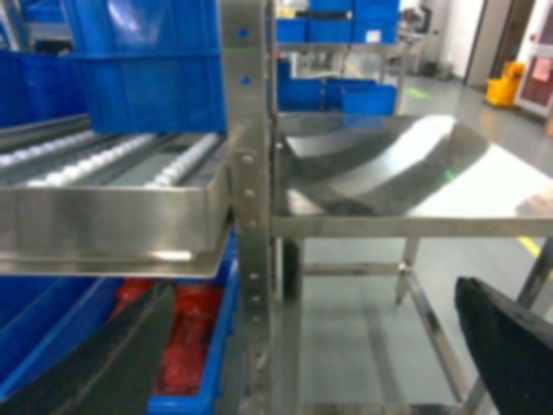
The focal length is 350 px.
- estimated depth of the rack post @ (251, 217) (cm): 49.1
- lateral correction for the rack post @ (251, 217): left
